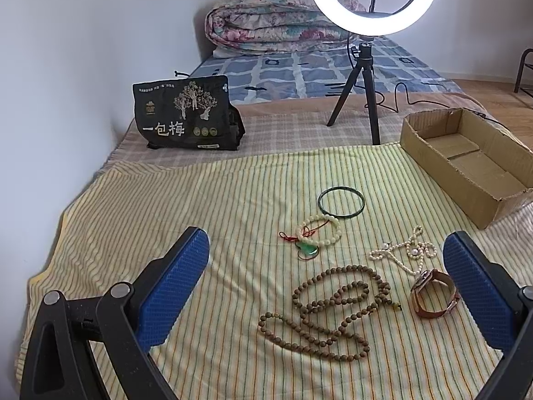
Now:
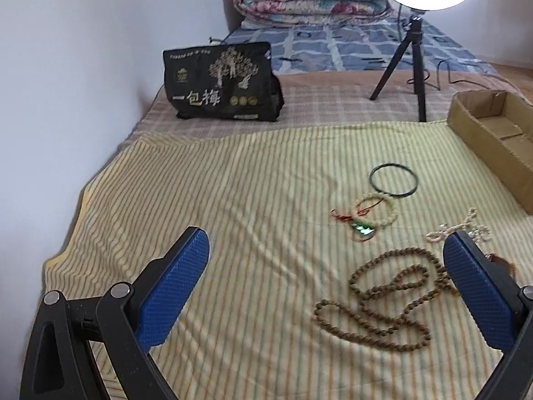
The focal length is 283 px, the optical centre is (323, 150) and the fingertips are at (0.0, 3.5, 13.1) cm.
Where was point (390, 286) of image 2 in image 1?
[330, 301]
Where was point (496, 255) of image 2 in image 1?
[439, 272]
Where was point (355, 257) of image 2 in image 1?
[299, 275]
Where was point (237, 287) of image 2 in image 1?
[193, 302]
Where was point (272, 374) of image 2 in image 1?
[222, 378]
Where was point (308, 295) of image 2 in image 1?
[255, 309]
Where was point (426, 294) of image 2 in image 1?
[365, 309]
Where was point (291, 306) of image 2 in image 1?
[239, 319]
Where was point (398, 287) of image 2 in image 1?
[337, 302]
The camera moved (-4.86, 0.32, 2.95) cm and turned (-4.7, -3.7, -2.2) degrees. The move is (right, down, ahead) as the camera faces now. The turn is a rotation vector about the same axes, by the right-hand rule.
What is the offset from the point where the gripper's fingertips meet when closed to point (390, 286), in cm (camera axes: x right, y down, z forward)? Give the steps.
Match in image 1: (330, 301)
Lens distortion: too large to triangulate
Depth ≈ 25.7 cm
Right of the camera ≈ 6.8 cm
Down from the camera ≈ 13.7 cm
From the fingertips = (right, down, depth) − fingertips = (6.8, 13.7, 25.7) − (0.0, 3.5, 13.1) = (6.8, 10.2, 12.6) cm
Is that point where the fingertips would close? no
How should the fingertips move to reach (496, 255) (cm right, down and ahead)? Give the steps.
Match in image 1: (439, 272)
Lens distortion: too large to triangulate
Depth ≈ 26.4 cm
Right of the camera ≈ 19.8 cm
Down from the camera ≈ 12.1 cm
From the fingertips = (right, down, depth) − fingertips = (19.8, 12.1, 26.4) − (0.0, 3.5, 13.1) = (19.8, 8.6, 13.3) cm
Is that point where the fingertips would close? no
